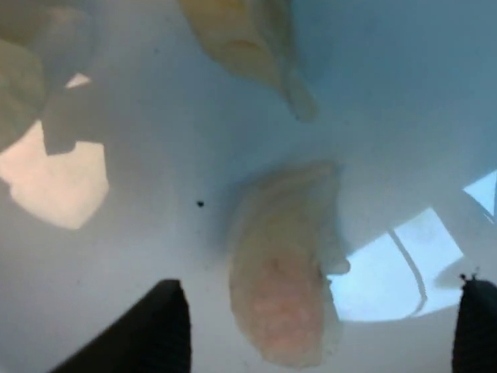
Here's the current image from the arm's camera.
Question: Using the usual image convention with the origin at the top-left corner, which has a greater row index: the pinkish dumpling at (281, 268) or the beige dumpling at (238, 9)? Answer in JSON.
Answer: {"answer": "the pinkish dumpling"}

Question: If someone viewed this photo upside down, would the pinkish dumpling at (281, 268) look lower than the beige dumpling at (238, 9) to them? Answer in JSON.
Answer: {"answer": "no"}

